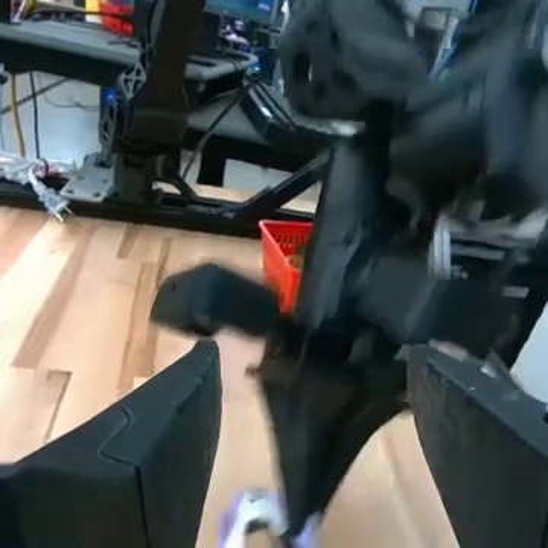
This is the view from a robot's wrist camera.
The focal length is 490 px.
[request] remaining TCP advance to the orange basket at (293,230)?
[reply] 17.4 in
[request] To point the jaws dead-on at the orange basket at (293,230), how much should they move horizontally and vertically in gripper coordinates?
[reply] right 0.4 in, down 3.2 in
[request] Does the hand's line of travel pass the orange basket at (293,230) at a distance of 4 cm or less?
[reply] no
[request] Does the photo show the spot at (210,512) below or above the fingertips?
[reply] below
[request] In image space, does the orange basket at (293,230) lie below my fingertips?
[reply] no
